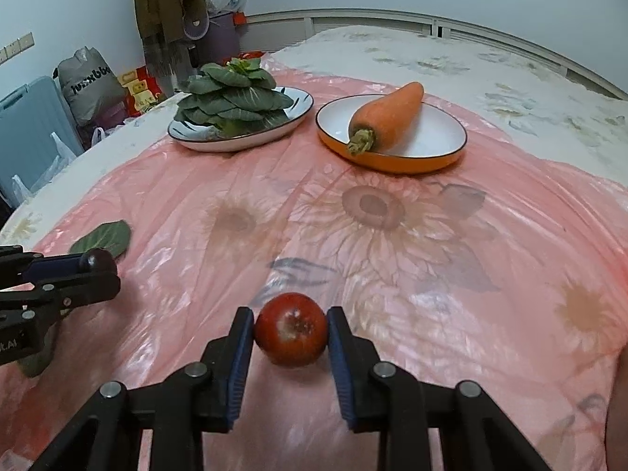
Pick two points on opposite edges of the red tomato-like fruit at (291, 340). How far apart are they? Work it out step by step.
Actual size ≈ 2.8 cm
Endpoints: (291, 292), (291, 367)
Apparent size = 367 - 292 = 75 px
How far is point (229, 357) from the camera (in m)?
0.079
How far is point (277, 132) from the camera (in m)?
0.293
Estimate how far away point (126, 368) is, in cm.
14.4
